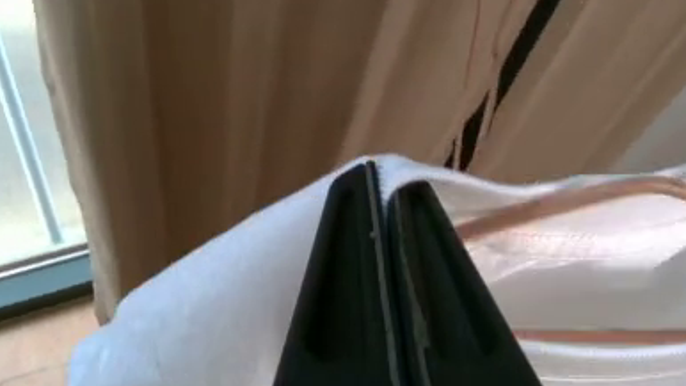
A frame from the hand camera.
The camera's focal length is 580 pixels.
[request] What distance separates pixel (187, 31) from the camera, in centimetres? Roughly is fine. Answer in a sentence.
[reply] The distance from the camera to pixel (187, 31) is 69 centimetres.
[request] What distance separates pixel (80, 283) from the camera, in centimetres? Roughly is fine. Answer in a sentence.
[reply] The distance from the camera to pixel (80, 283) is 125 centimetres.
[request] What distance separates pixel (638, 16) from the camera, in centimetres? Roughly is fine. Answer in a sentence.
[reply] The distance from the camera to pixel (638, 16) is 111 centimetres.
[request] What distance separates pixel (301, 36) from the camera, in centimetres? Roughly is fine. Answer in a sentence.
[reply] The distance from the camera to pixel (301, 36) is 79 centimetres.
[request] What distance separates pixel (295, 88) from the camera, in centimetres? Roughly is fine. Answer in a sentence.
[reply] The distance from the camera to pixel (295, 88) is 86 centimetres.
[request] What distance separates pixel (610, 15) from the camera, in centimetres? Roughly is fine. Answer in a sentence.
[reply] The distance from the camera to pixel (610, 15) is 106 centimetres.
